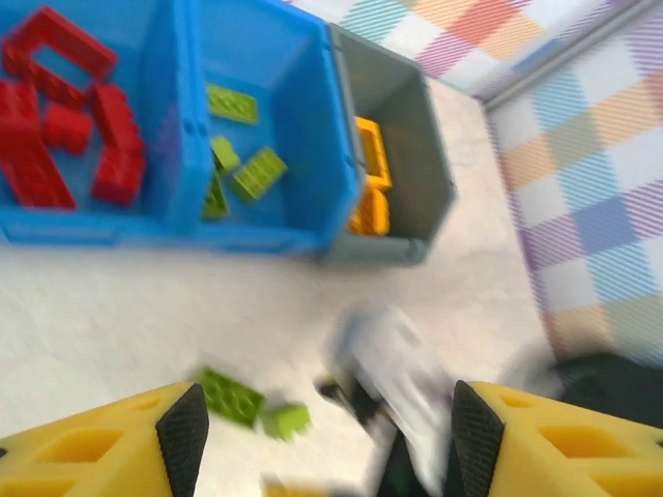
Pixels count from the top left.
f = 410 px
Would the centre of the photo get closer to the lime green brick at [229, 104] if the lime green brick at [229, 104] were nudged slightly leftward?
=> no
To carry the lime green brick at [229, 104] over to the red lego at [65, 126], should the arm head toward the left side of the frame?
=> yes
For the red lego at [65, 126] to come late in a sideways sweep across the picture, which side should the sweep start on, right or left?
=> right
